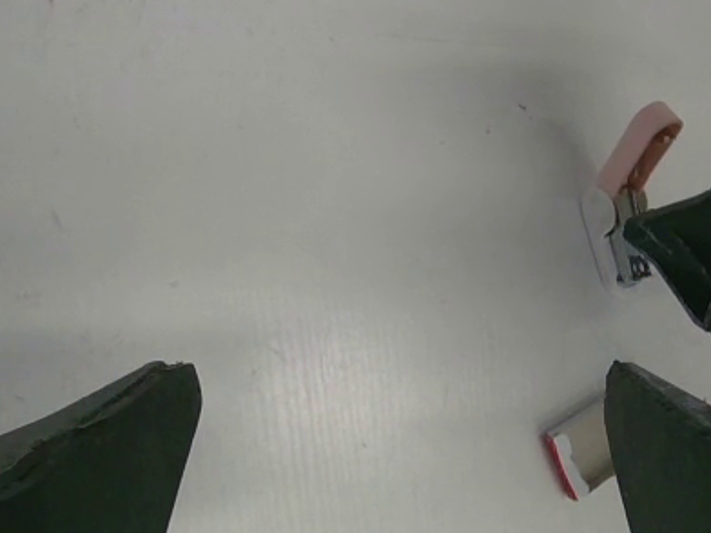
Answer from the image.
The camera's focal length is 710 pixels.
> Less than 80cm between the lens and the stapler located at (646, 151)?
yes
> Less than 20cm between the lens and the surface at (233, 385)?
no
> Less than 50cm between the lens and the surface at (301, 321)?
yes
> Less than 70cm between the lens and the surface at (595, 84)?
yes
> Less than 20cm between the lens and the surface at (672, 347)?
no
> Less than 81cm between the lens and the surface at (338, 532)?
yes
